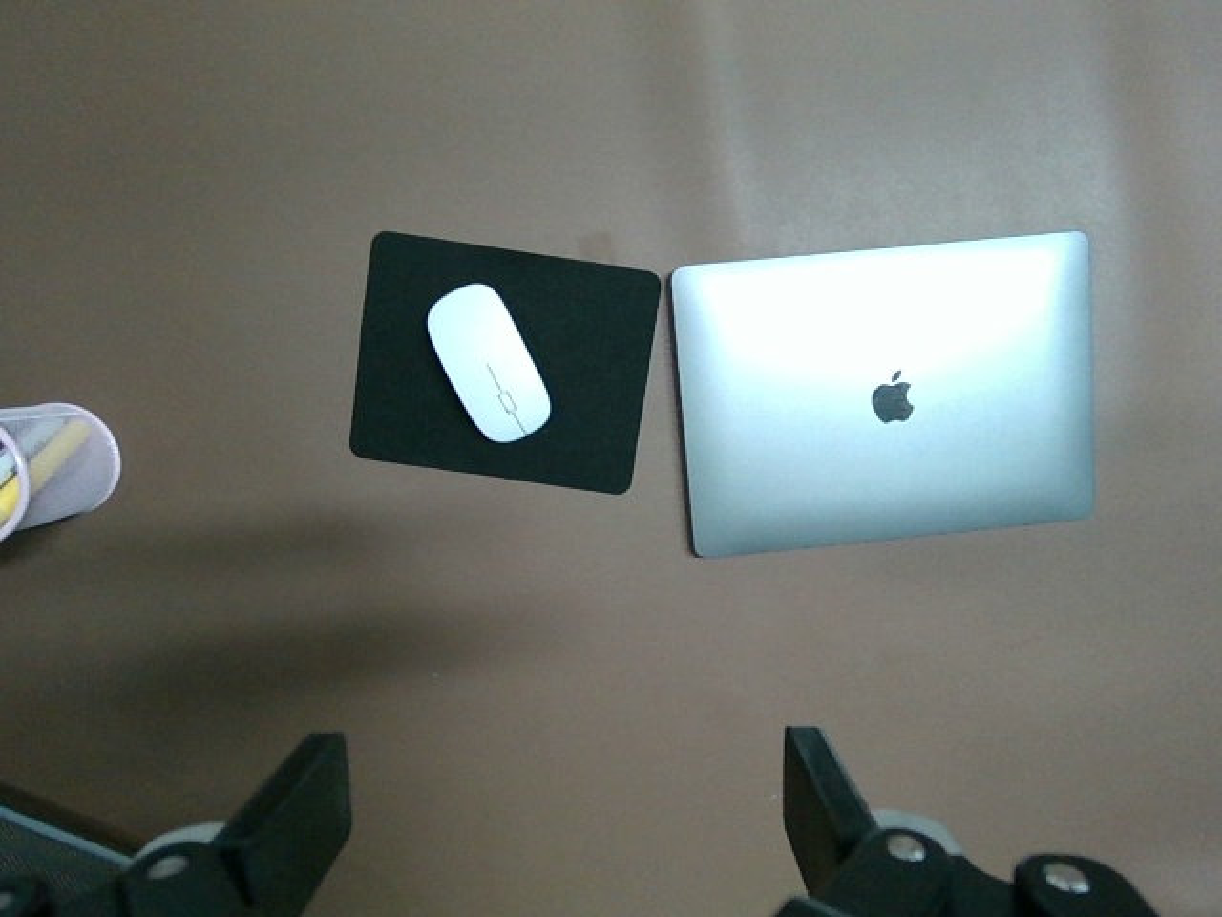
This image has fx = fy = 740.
Measured in real life, the narrower of the white mouse and the laptop is the white mouse.
Left/right direction to push the laptop to the white mouse: left.
